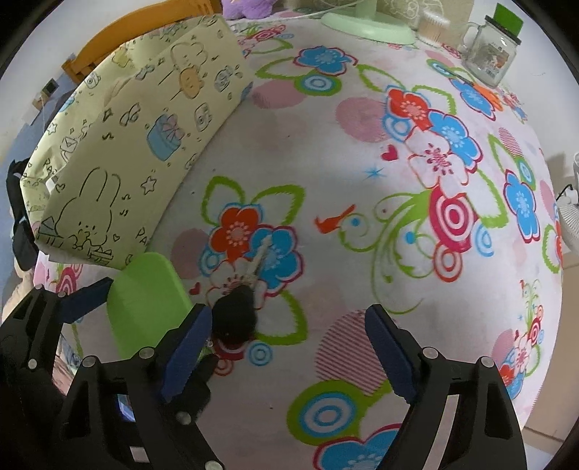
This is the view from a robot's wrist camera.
Give me the depth of the point at (x=148, y=155). In cm, please. Roughly is fine. Tell me briefly.
Looks like 11cm.
Is the point at (x=325, y=330) located more distant from the camera compared to the point at (x=211, y=212)?
no
the camera and the point at (x=295, y=362) more than 8cm apart?
yes
Which is nearest the camera out of the point at (x=173, y=354) and the point at (x=180, y=115)? Tell me briefly.
Looks like the point at (x=173, y=354).
Depth of the point at (x=220, y=403) from the viewer? In cm, please. Roughly is fine. Tell me briefly.
I'd estimate 12cm.
